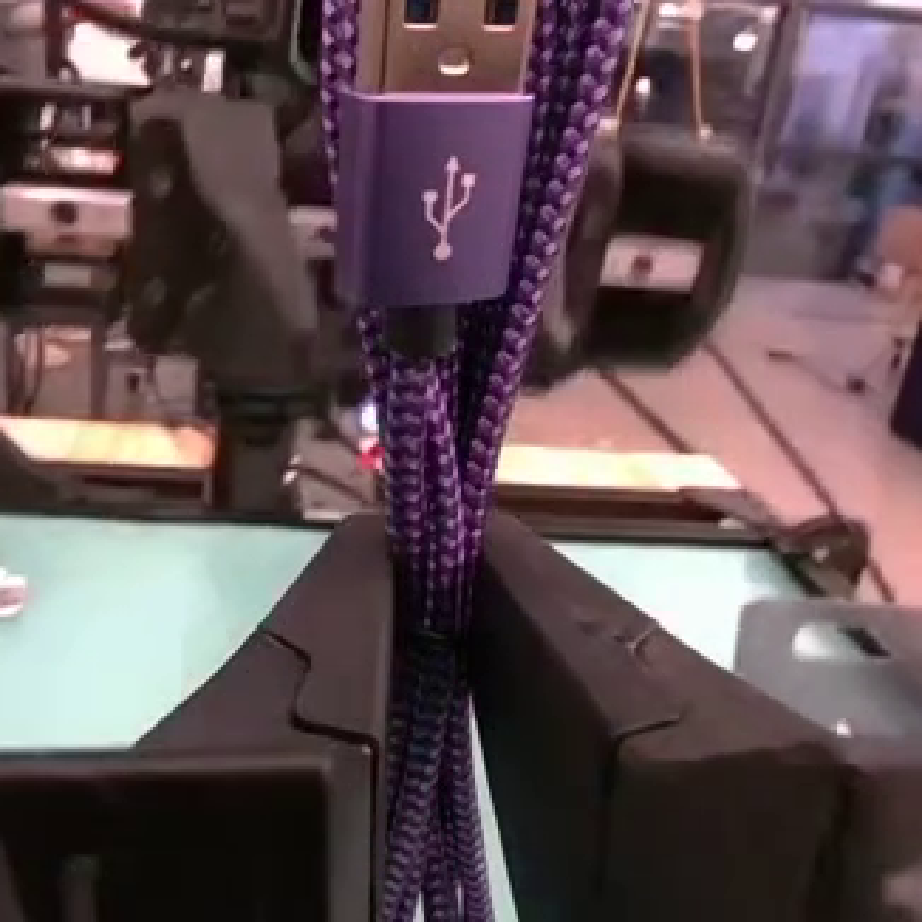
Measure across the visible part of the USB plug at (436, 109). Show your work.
True span ≈ 1.7 cm
Opposite edges: (341, 101), (530, 118)
Apparent span = √((530 − 341)² + (118 − 101)²) = 190 px
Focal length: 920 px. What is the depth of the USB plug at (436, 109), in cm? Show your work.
Distance = focal length × true span ÷ apparent span = 920 × 1.7 ÷ 190 = 8.2 cm
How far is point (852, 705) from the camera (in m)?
0.423
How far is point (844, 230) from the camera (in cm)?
498.6
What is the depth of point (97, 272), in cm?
22.4
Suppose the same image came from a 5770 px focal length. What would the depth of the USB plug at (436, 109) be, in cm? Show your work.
Distance = focal length × true span ÷ apparent span = 5770 × 1.7 ÷ 190 = 51.6 cm
